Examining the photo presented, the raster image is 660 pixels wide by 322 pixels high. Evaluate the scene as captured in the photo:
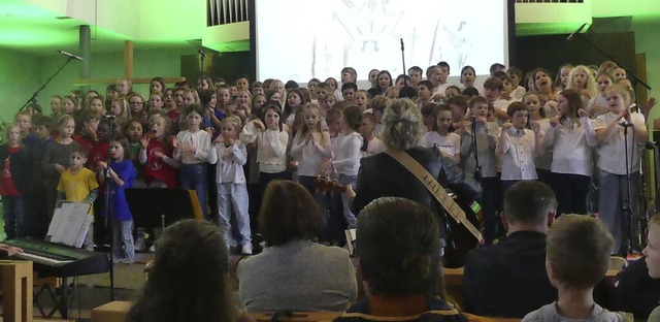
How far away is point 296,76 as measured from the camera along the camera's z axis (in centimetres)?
1091

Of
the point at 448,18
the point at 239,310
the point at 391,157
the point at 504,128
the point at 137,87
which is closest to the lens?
the point at 239,310

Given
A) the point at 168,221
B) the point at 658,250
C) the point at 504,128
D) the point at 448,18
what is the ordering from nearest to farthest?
the point at 658,250 → the point at 168,221 → the point at 504,128 → the point at 448,18

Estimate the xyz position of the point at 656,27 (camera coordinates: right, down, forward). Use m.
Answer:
(5.56, -2.27, 12.98)

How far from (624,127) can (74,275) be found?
4026mm

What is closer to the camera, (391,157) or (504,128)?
(391,157)

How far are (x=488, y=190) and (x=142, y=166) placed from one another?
3.19m

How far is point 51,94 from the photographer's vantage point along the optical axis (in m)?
16.1

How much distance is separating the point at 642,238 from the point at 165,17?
33.3 feet

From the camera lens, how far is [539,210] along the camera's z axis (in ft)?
9.00

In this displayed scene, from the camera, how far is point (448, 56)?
10242 millimetres

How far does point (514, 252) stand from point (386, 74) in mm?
6175

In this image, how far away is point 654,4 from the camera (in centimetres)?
1203

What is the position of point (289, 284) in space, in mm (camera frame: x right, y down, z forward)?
(-143, 434, 2684)

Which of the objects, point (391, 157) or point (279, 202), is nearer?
point (279, 202)

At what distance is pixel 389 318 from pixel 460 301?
5.27 feet

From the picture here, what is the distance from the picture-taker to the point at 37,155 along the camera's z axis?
7.29 m

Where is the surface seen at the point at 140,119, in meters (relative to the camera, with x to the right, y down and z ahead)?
(-1.91, -0.42, 7.71)

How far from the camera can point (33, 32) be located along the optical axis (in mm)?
12812

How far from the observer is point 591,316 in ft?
6.88

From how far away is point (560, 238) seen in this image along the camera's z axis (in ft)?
7.11

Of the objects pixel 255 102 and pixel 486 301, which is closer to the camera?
pixel 486 301

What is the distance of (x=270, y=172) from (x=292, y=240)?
13.7 ft
